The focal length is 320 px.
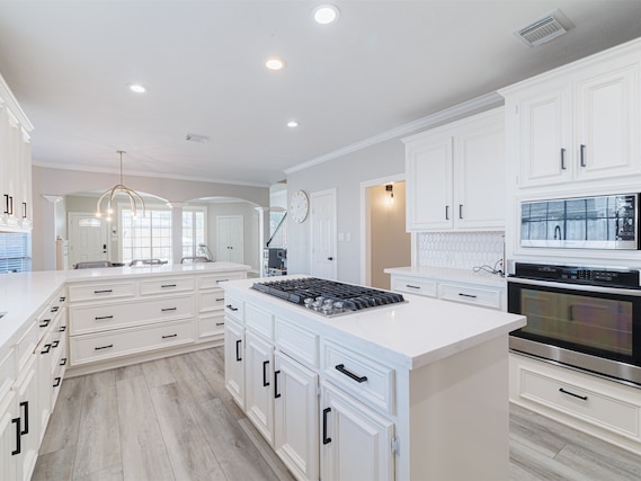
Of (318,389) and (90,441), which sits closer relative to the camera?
(318,389)

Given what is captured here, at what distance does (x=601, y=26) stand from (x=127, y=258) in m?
10.0

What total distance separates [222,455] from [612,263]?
2574 mm

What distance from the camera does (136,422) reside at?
217cm

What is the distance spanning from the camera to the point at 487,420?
1.35 meters

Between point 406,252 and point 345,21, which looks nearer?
point 345,21

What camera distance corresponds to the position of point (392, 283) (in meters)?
3.28

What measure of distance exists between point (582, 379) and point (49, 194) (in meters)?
7.23

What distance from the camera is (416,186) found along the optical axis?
3342 mm

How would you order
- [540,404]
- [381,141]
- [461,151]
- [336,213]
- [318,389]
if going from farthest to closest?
[336,213] > [381,141] > [461,151] > [540,404] > [318,389]

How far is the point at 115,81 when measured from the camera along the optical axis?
2.53 m

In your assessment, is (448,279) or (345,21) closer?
(345,21)

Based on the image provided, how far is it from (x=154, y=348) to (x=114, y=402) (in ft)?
2.60

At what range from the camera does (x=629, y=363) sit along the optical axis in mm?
1889

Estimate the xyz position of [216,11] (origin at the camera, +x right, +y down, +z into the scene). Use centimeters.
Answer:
(-59, -130, 177)

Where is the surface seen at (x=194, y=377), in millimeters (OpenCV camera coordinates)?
(-1165, 1265, 2860)

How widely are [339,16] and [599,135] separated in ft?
5.59

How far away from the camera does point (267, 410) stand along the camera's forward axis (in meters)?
1.83

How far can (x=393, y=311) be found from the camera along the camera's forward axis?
5.08 feet

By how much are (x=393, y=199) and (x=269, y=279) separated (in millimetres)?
3092

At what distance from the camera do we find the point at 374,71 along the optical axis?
2.51 meters

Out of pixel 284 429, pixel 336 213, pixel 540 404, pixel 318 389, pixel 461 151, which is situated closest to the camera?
pixel 318 389

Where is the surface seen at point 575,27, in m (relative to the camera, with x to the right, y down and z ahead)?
(1.59, -1.34, 2.07)
